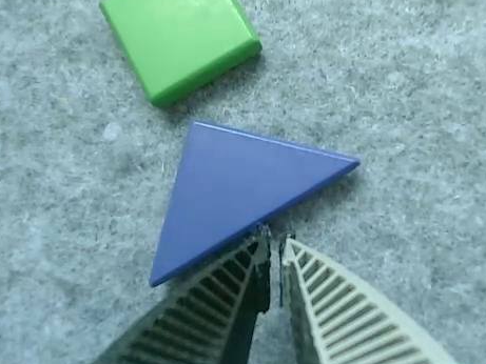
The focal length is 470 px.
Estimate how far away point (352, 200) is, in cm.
13.3
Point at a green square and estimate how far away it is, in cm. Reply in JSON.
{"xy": [182, 27], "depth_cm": 13.4}
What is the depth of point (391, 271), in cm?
13.0
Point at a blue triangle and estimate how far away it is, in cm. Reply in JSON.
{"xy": [238, 177], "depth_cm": 12.7}
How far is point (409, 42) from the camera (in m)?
0.14
